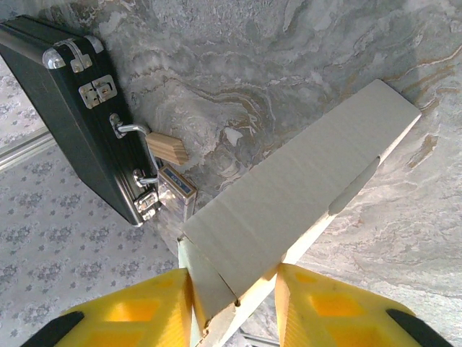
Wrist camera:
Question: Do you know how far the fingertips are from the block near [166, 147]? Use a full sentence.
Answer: The Euclidean distance from the gripper fingertips to the block near [166, 147] is 0.260 m.

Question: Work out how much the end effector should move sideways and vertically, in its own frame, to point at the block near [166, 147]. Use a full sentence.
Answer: Aligning the claw with the block near [166, 147] in the gripper's own frame takes 0.077 m left and 0.042 m down.

